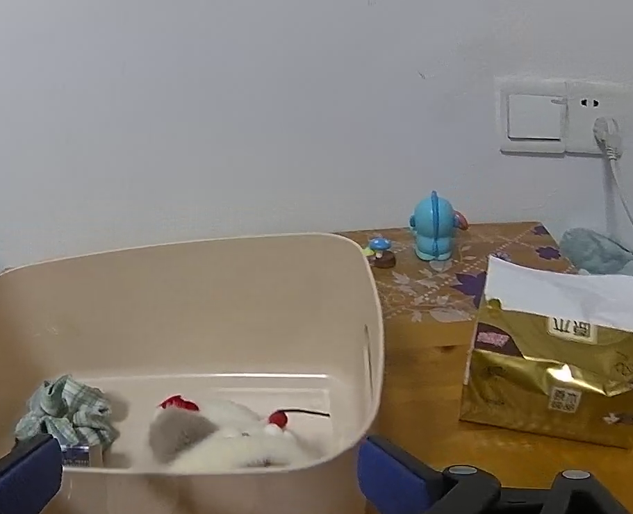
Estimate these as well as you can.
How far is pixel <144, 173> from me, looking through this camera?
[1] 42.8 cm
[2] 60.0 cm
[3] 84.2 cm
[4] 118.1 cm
2
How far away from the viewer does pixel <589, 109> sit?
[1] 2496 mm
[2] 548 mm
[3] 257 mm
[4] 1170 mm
2
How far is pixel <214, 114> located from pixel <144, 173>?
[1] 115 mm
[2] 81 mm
1
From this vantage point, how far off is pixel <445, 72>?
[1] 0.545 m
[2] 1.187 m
1
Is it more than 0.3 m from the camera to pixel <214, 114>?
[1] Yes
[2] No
1
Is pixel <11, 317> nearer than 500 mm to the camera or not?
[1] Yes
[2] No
1
